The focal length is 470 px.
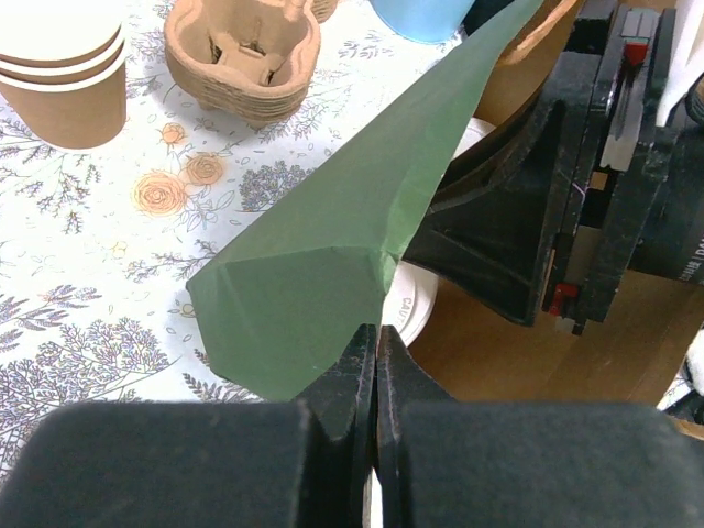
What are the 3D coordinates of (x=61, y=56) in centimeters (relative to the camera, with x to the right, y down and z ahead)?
(-15.5, -11.1, 26.4)

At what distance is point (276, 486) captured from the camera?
0.105ft

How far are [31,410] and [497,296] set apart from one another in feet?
0.96

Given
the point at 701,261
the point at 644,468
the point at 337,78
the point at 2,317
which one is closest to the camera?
the point at 644,468

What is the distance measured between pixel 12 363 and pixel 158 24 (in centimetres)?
29.8

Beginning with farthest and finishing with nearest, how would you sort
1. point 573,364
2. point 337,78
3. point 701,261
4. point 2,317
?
point 337,78 > point 2,317 > point 573,364 > point 701,261

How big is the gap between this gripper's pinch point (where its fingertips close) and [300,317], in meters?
0.04

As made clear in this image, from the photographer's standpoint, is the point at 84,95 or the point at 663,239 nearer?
the point at 663,239

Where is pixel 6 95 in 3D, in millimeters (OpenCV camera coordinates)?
(-208, -102, 299)

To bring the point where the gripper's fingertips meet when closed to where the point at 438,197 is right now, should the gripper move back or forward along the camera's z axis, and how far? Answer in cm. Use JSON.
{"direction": "forward", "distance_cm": 3.8}

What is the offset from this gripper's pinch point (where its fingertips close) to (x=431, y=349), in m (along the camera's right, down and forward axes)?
(0.039, 0.030, 0.128)

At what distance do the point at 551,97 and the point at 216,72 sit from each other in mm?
277

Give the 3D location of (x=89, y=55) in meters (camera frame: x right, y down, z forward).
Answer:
(-0.145, -0.116, 0.273)

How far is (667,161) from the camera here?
11.2 cm

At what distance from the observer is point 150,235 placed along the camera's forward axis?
0.36 metres

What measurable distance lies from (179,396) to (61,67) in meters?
0.21

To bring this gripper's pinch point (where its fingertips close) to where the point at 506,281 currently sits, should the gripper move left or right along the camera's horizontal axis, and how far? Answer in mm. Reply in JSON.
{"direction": "right", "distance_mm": 53}

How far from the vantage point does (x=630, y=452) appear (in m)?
0.03

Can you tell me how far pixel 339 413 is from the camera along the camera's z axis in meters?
0.08

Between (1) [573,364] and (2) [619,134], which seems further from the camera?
(1) [573,364]

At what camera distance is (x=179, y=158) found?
38.7 centimetres

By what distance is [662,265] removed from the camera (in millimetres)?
145

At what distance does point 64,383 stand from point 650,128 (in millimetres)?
345

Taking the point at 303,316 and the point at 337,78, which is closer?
the point at 303,316

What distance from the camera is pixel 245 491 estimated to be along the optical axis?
0.101ft

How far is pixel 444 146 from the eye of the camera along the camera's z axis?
0.498 feet

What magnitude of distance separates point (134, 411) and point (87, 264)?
34.9 centimetres
